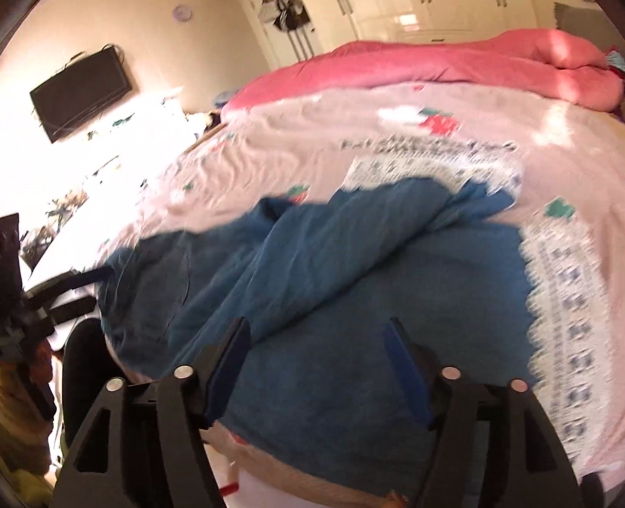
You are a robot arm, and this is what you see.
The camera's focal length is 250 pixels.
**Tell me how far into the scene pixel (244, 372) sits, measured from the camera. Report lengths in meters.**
about 0.151 m

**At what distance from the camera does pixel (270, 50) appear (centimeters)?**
about 259.8 cm

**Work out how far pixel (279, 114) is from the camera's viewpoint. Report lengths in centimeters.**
about 65.0 cm

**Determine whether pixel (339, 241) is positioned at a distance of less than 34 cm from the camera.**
yes

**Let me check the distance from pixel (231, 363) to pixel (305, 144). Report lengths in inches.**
about 16.3 in

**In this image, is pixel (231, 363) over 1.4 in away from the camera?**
yes

